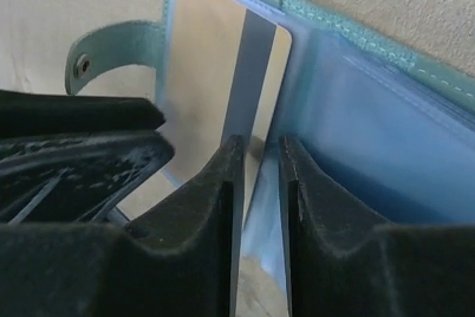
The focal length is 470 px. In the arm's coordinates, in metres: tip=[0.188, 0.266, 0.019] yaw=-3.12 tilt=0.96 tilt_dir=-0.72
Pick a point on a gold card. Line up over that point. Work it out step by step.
Gold card: pixel (227, 52)
Going straight down, the gripper lands at: (276, 138)
Offset right in the picture ≈ -0.021 m
Offset up in the picture ≈ 0.025 m
Picture right, in the arm's axes = (cos(yaw), sin(yaw)) = (cos(-3.12), sin(-3.12)) = (-1.000, -0.022)
Picture up, in the arm's axes = (-sin(yaw), cos(yaw)) = (0.022, -1.000)
Move = offset right × picture right + offset up × picture up = -0.021 × (-1.000, -0.022) + 0.025 × (0.022, -1.000) = (0.022, -0.025) m
Target = tip + move = (0.188, 0.266) + (0.022, -0.025) = (0.210, 0.241) m
Length of the move = √(0.022² + (-0.025)²) = 0.033 m
Already lined up (within 0.02 m)? 0.033 ≥ 0.02, so no
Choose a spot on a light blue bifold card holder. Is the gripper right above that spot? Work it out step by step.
Light blue bifold card holder: pixel (431, 147)
Going straight down, the gripper lands at: (276, 138)
Offset right in the picture ≈ 0.053 m
Offset up in the picture ≈ 0.014 m
Picture right, in the arm's axes = (cos(yaw), sin(yaw)) = (cos(-3.12), sin(-3.12)) = (-1.000, -0.022)
Picture up, in the arm's axes = (-sin(yaw), cos(yaw)) = (0.022, -1.000)
Move = offset right × picture right + offset up × picture up = 0.053 × (-1.000, -0.022) + 0.014 × (0.022, -1.000) = (-0.053, -0.015) m
Target = tip + move = (0.188, 0.266) + (-0.053, -0.015) = (0.135, 0.251) m
Length of the move = √((-0.053)² + (-0.015)²) = 0.055 m
Lined up (within 0.02 m)? 0.055 ≥ 0.02, so no
